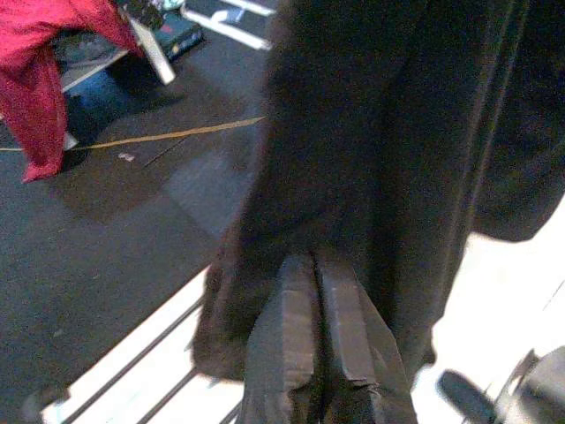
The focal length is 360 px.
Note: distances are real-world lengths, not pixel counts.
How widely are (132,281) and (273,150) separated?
937 mm

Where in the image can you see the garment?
[371,133]

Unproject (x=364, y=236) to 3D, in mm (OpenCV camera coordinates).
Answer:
(25, 8, 114)

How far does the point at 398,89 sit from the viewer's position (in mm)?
97

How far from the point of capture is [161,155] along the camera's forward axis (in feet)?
3.821

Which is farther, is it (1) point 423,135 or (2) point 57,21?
(2) point 57,21

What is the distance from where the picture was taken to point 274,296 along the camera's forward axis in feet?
0.249

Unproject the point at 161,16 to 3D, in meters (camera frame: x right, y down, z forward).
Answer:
(-0.360, -0.571, 1.036)

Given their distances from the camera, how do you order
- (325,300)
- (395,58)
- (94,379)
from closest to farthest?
(325,300) < (395,58) < (94,379)

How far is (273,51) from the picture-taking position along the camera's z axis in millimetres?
78

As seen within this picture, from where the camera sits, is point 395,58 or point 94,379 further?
point 94,379

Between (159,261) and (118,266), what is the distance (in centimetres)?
11.4

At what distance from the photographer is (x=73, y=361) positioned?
0.827 m

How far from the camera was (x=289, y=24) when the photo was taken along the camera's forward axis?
0.244ft

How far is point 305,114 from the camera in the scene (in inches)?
3.37

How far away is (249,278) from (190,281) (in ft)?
2.779

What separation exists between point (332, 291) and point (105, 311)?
96.1cm

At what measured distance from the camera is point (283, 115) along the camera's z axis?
84 mm
